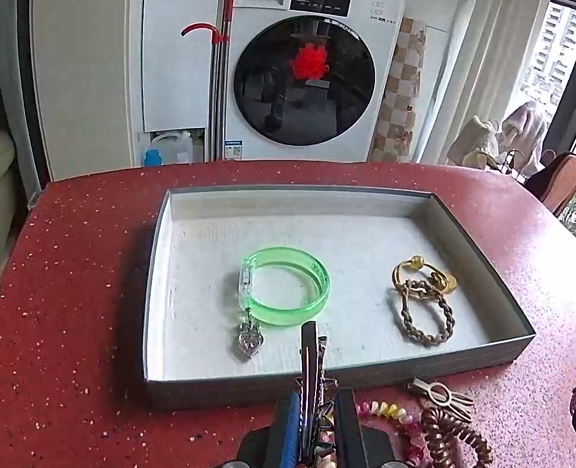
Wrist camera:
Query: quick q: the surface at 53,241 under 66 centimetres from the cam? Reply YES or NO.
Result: YES.
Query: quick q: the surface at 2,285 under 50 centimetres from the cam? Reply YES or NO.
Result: YES.
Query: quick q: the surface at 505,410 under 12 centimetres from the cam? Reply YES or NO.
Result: NO.
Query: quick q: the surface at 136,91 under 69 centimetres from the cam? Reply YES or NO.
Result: NO.
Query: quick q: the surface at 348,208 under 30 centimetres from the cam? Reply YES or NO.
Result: NO.
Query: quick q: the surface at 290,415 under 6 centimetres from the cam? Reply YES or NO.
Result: NO.
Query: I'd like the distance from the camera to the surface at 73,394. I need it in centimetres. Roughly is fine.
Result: 21
